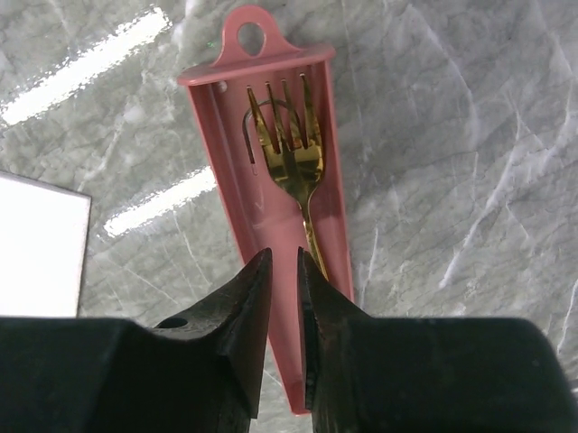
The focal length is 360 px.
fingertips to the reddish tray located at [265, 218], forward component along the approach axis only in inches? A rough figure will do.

~1 inch

